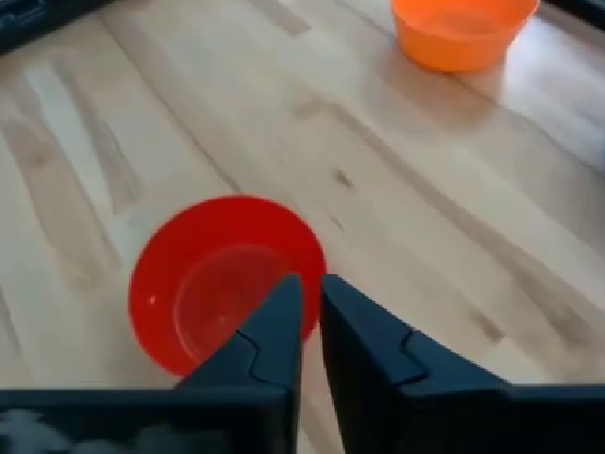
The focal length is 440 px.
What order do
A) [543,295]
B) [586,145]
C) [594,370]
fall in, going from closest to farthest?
[594,370], [543,295], [586,145]

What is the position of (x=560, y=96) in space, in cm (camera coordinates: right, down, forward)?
(20.9, -10.6, 36.9)

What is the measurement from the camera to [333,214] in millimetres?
328

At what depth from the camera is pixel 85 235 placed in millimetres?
337

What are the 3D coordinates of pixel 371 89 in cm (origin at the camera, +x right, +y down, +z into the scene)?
(6.0, -12.1, 39.1)

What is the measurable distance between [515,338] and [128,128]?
0.347 meters

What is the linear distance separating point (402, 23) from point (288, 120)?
124 millimetres

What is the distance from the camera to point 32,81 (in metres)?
0.440

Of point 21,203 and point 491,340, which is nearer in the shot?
point 491,340

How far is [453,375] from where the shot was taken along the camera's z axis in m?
0.063

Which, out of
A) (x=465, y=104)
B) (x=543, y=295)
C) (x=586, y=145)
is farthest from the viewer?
(x=465, y=104)

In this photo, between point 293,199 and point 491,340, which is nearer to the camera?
point 491,340

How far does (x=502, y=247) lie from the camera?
305 mm

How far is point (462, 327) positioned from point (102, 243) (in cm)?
26.2

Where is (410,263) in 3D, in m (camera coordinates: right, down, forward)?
(0.072, 0.025, 0.304)

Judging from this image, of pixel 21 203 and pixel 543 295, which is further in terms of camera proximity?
pixel 21 203

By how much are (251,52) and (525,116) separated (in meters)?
0.252

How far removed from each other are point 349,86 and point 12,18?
381 millimetres

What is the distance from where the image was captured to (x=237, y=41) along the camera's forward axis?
1.450ft

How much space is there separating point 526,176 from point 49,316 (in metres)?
0.358

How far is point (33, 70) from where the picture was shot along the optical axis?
17.69 inches

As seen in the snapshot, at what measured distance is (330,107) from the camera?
384mm

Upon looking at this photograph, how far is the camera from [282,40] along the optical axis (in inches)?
17.18
